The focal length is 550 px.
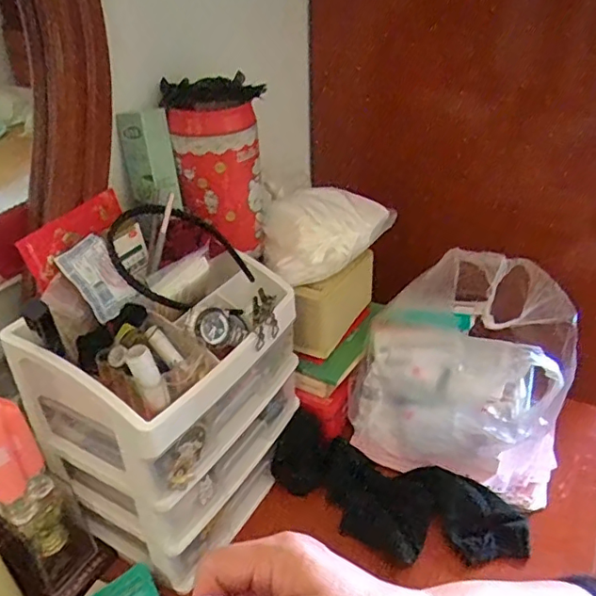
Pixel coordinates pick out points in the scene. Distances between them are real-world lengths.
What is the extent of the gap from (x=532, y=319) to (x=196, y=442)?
0.392 meters

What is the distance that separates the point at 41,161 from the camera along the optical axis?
50.0 cm

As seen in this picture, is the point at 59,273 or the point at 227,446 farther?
the point at 227,446

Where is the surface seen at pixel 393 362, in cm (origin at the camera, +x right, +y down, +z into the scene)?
(11.4, 7.7, 65.9)

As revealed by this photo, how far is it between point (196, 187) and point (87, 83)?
15.5cm

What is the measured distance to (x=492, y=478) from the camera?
0.629 m

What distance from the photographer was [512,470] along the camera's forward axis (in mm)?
632

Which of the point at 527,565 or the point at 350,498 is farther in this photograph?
the point at 350,498

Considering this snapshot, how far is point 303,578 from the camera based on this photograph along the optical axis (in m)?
0.259

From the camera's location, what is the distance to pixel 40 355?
449mm

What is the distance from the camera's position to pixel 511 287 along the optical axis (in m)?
0.639

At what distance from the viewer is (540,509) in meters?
0.602

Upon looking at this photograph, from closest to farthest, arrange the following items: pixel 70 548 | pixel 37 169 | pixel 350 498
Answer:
pixel 37 169, pixel 70 548, pixel 350 498

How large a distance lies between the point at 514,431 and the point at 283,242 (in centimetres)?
31.5

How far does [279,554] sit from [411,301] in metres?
0.446

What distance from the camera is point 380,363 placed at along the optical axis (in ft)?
2.185

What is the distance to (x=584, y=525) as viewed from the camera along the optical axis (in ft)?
2.001

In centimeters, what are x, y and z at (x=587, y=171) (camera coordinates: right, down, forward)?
(36.9, -16.1, 69.9)

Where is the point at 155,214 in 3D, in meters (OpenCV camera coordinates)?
(-0.141, -0.083, 0.543)

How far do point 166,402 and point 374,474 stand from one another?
0.300m

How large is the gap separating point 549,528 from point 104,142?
602 millimetres

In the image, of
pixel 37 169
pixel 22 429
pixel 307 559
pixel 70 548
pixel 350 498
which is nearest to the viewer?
pixel 307 559

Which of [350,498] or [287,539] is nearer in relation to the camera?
[287,539]
